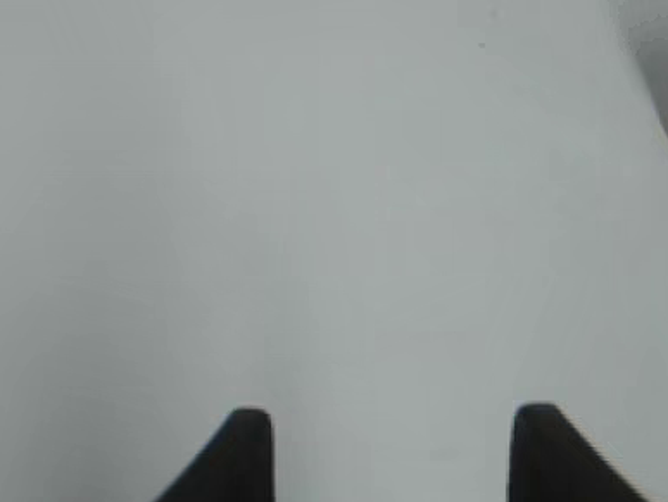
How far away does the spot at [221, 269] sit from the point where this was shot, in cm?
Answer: About 40.2cm.
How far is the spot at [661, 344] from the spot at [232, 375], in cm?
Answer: About 19.7cm.
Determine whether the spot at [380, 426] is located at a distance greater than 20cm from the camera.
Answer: Yes.
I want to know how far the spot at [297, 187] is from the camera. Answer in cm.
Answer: About 42.5cm.
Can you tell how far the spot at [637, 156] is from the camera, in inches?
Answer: About 17.4in.
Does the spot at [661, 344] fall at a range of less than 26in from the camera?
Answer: Yes.
